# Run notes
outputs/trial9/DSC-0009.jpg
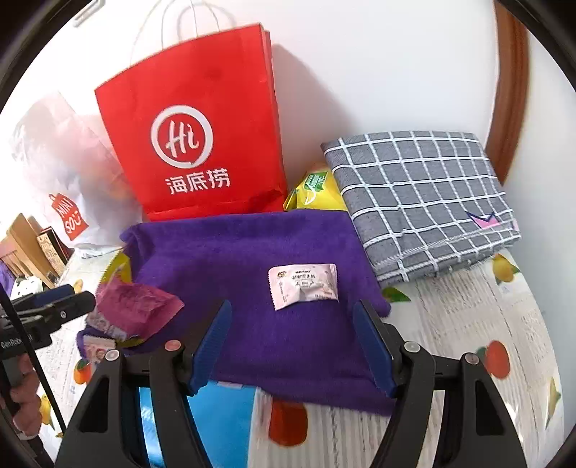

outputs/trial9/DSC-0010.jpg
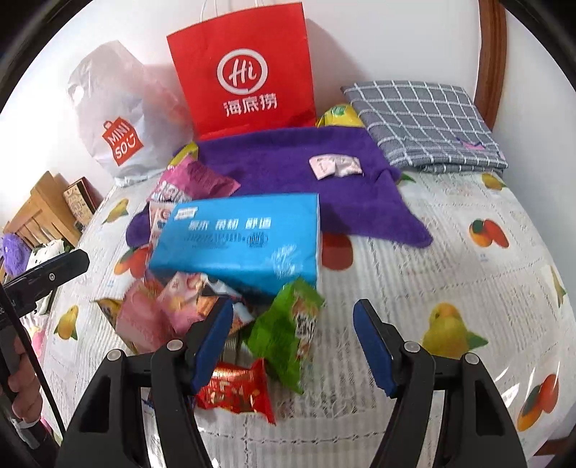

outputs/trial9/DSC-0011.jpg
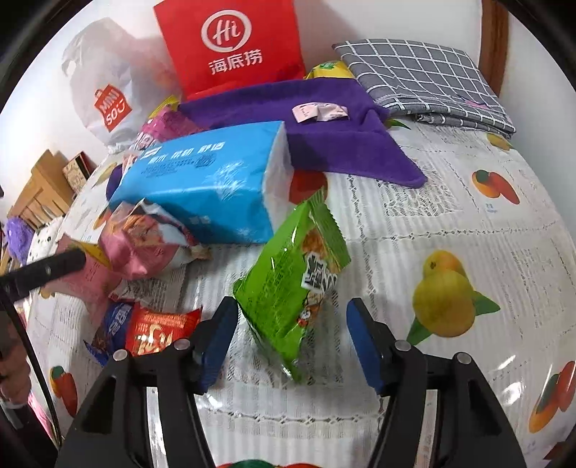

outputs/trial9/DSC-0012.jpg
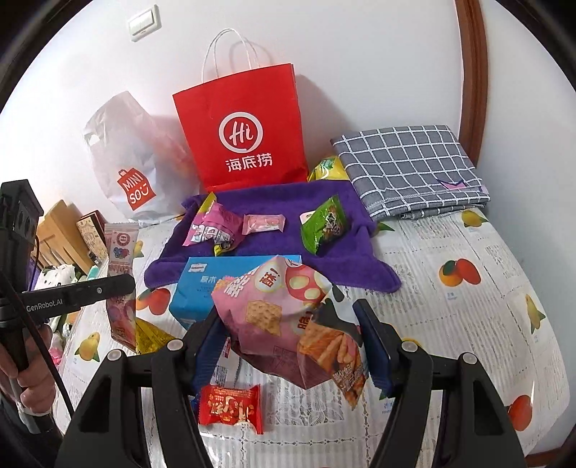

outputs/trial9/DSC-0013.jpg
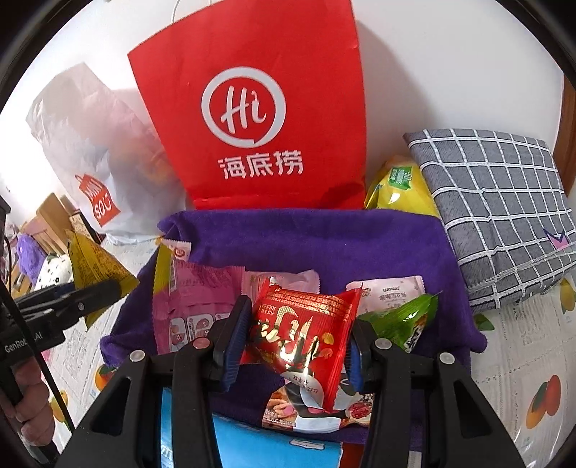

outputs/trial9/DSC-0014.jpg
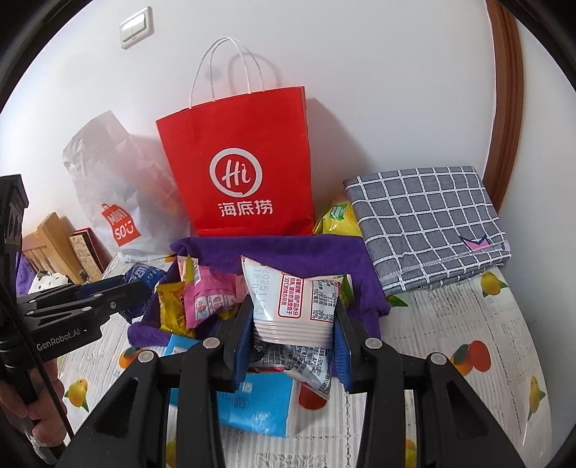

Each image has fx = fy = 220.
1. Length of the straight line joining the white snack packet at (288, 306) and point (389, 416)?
68 mm
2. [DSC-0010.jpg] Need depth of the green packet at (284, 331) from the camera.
131 mm
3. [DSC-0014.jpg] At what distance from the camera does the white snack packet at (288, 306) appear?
101 mm
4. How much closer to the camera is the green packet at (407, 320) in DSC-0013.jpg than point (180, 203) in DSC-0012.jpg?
333 mm
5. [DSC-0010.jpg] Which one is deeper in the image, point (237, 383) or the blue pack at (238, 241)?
The blue pack at (238, 241)
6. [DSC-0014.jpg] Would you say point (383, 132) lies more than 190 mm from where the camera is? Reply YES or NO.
YES
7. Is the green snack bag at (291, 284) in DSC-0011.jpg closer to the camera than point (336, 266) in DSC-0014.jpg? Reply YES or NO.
YES
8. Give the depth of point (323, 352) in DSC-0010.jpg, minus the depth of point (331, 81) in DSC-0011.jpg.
-117 mm
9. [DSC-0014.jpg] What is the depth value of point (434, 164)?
395 mm
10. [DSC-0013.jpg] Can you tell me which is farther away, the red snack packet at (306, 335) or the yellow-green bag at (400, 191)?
The yellow-green bag
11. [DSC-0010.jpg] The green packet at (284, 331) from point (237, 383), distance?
55 mm
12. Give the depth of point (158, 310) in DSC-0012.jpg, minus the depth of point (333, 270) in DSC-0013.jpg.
69 mm
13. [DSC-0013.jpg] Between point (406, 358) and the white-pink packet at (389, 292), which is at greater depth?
The white-pink packet at (389, 292)
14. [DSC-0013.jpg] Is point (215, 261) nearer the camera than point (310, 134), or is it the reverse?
Point (310, 134)
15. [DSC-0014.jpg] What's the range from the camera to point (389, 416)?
42 mm
